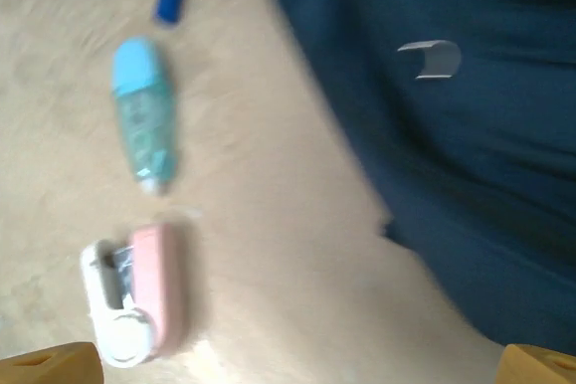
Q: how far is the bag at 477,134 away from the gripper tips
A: 144 mm
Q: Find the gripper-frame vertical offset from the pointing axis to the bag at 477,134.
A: up: 26 mm
